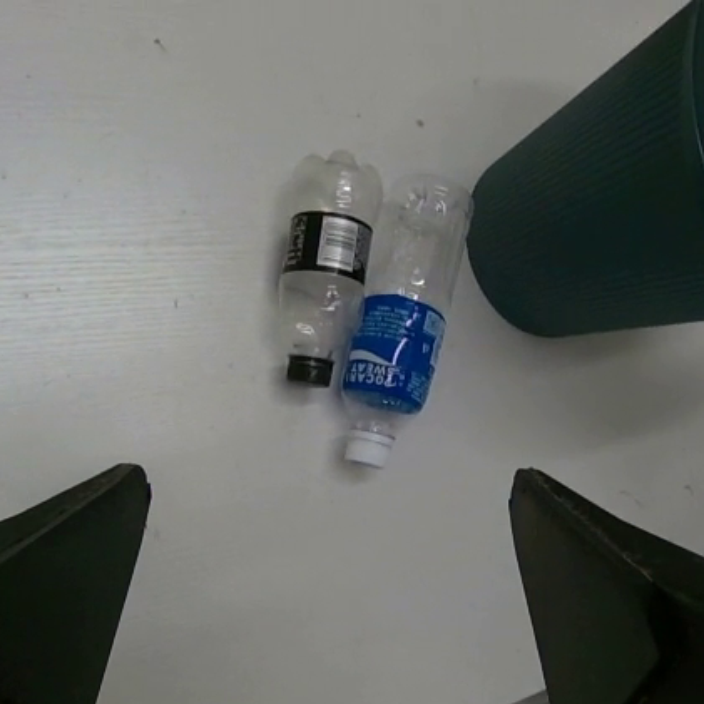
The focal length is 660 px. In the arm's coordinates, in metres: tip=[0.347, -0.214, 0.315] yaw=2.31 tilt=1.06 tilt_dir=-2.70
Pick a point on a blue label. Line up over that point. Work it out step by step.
Blue label: at (397, 343)
Going straight down, the gripper lands at: (122, 474)
Gap right in the picture ≈ 0.162 m
Gap up in the picture ≈ 0.087 m
Picture right, in the arm's axes = (cos(yaw), sin(yaw)) = (cos(2.31), sin(2.31)) = (-0.674, 0.739)
Picture up, in the arm's axes = (-sin(yaw), cos(yaw)) = (-0.739, -0.674)
Move = gap right · picture right + gap up · picture up = 0.162 · (-0.674, 0.739) + 0.087 · (-0.739, -0.674) = (-0.173, 0.061) m
Goal = tip + move = (0.347, -0.214) + (-0.173, 0.061) = (0.174, -0.153) m
Length of the move = √((-0.173)² + 0.061²) = 0.183 m
Lined up to begin with (within 0.02 m)? 0.183 ≥ 0.02, so no
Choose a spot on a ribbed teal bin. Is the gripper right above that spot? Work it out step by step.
Ribbed teal bin: at (626, 218)
Going straight down, the gripper lands at: (122, 474)
Gap right in the picture ≈ 0.245 m
Gap up in the picture ≈ 0.149 m
Picture right, in the arm's axes = (cos(yaw), sin(yaw)) = (cos(2.31), sin(2.31)) = (-0.674, 0.739)
Picture up, in the arm's axes = (-sin(yaw), cos(yaw)) = (-0.739, -0.674)
Move = gap right · picture right + gap up · picture up = 0.245 · (-0.674, 0.739) + 0.149 · (-0.739, -0.674) = (-0.275, 0.081) m
Goal = tip + move = (0.347, -0.214) + (-0.275, 0.081) = (0.072, -0.133) m
Length of the move = √((-0.275)² + 0.081²) = 0.287 m
Lined up (within 0.02 m)? 0.287 ≥ 0.02, so no
